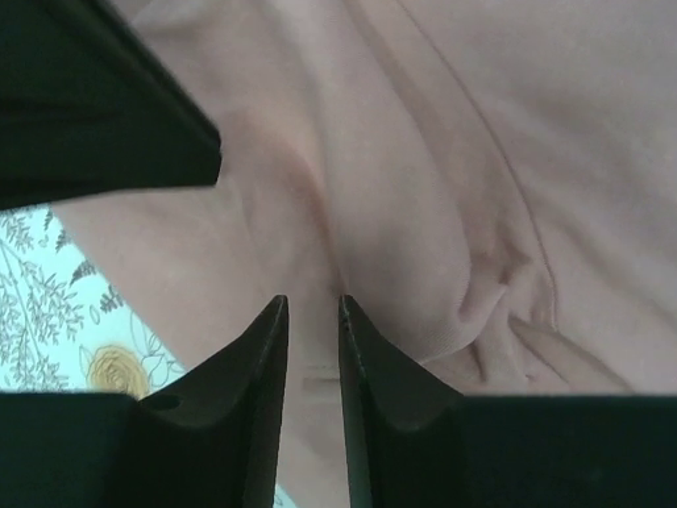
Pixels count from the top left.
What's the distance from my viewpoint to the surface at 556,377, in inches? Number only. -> 6.5
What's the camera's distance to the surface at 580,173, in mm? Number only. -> 156
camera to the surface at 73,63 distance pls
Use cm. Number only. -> 11.1
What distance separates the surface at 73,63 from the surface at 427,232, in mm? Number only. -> 102
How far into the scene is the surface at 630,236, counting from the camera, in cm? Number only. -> 15.3
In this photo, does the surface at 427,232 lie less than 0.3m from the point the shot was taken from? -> yes
